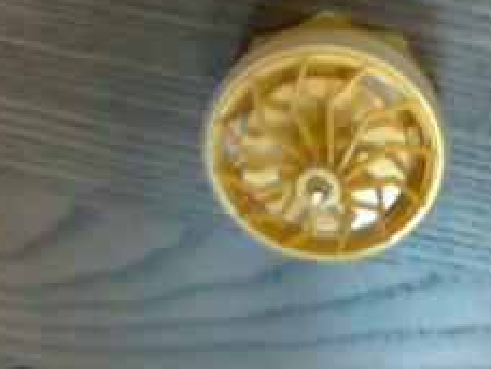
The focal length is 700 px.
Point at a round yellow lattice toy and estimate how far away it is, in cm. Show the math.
Position in the image: (324, 143)
Edge pixels: (214, 185), (436, 98)
Size in the image = sqrt((436 - 214)^2 + (185 - 98)^2) = 238 px
True size: about 5.0 cm
Depth = focal length * true size / size in the image = 700 * 5.0 / 238 = 14.7 cm
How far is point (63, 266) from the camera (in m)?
0.193
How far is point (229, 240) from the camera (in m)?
0.184
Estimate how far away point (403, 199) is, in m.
0.148
